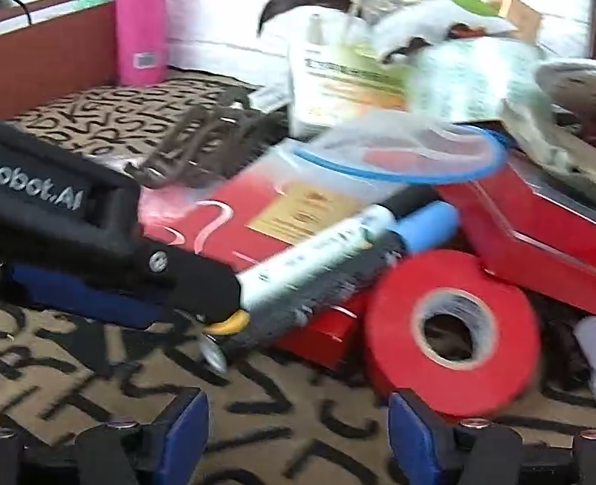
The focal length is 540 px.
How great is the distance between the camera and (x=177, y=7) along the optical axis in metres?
0.67

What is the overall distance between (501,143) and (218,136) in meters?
0.16

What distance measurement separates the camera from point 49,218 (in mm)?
109

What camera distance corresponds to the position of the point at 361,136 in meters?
0.24

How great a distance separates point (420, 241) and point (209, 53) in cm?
52.0

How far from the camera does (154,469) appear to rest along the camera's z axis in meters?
0.08

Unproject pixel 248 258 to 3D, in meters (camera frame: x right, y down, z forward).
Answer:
(-0.022, 0.007, 0.247)

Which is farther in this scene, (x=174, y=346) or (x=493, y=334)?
(x=174, y=346)

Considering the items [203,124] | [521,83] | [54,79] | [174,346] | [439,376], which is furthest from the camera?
[54,79]

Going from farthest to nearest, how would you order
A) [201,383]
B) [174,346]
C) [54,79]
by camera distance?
[54,79]
[174,346]
[201,383]

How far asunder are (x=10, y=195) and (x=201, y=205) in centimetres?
17.6

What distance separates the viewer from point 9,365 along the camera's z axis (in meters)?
0.23

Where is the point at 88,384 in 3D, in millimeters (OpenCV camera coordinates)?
(-92, 62, 225)

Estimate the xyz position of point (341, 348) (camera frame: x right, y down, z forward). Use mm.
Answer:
(18, 43, 223)

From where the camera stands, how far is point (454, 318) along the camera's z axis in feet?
0.78

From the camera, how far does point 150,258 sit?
141 millimetres

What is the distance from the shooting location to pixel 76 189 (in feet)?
0.38

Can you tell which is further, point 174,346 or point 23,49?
point 23,49

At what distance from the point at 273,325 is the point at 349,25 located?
0.919ft

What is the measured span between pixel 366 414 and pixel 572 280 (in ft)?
0.36

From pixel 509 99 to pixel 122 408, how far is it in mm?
225

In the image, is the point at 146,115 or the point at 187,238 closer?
the point at 187,238

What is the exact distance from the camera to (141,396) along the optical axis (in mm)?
221
